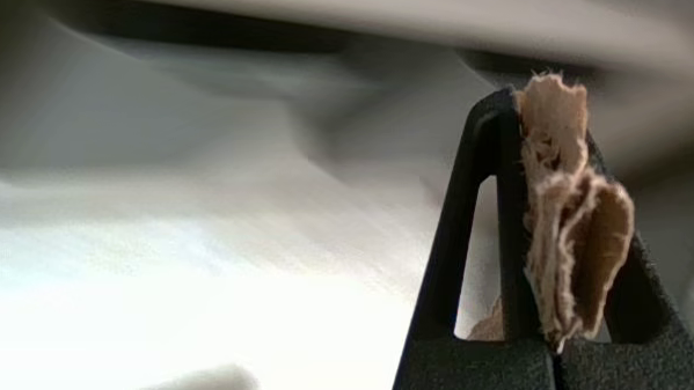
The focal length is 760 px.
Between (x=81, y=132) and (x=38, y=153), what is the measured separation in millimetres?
55

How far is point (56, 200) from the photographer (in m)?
0.801

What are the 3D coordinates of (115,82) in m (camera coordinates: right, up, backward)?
(-0.167, 0.083, -0.578)

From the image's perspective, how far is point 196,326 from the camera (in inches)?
34.61

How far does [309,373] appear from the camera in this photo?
93.8 centimetres

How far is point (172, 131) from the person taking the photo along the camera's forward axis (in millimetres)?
708

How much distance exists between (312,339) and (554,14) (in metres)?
0.496

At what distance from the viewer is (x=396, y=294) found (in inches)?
41.78

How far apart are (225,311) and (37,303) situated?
19.8 centimetres

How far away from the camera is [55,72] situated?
1.772 ft

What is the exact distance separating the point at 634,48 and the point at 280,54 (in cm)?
40.4

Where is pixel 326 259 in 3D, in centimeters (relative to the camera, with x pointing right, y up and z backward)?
(-2.5, -8.3, -101.6)

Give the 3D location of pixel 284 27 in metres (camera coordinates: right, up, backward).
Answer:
(-0.053, 0.145, -0.656)

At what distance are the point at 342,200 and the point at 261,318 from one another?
0.719 ft

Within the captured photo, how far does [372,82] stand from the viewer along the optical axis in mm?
784

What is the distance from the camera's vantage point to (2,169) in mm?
714

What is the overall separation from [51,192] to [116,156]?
93 millimetres

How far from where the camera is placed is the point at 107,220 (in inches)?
34.01
